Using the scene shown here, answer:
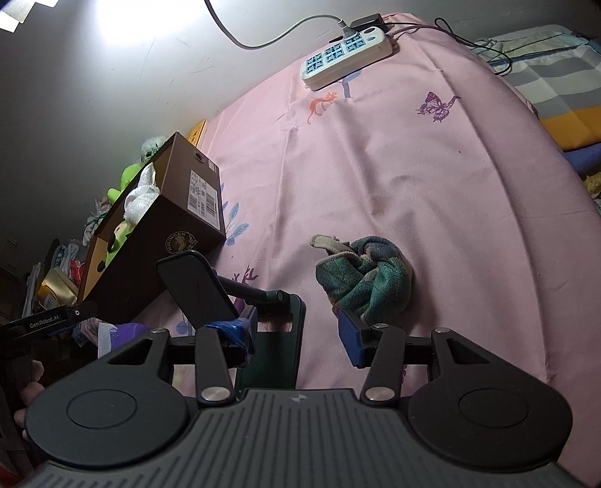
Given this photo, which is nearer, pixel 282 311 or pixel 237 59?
pixel 282 311

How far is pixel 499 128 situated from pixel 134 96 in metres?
0.809

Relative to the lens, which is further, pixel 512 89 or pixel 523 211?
pixel 512 89

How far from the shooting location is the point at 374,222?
245 millimetres

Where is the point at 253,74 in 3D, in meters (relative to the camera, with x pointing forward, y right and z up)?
(0.590, -0.115, 0.415)

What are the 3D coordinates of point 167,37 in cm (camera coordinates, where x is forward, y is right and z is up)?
(47.4, -31.6, 49.1)

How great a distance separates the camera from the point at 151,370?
0.060 metres

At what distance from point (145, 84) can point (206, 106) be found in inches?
7.37

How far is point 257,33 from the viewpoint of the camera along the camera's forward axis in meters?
0.500

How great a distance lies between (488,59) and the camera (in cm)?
37.4

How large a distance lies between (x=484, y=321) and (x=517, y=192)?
11.1 centimetres

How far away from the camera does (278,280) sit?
11.02 inches

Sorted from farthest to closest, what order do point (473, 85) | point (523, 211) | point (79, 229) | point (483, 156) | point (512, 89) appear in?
point (79, 229), point (512, 89), point (473, 85), point (483, 156), point (523, 211)

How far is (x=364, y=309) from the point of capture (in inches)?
7.46

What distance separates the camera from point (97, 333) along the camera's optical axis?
657 mm

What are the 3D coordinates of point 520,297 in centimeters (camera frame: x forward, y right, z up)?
(14.7, 15.1, -3.7)

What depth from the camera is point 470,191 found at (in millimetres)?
204

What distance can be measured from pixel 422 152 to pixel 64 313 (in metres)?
0.380

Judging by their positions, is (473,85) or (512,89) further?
(512,89)

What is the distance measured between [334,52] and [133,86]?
539 mm

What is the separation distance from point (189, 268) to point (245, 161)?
309 mm

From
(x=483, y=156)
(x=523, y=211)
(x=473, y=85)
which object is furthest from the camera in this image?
(x=473, y=85)

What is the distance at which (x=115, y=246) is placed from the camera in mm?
421
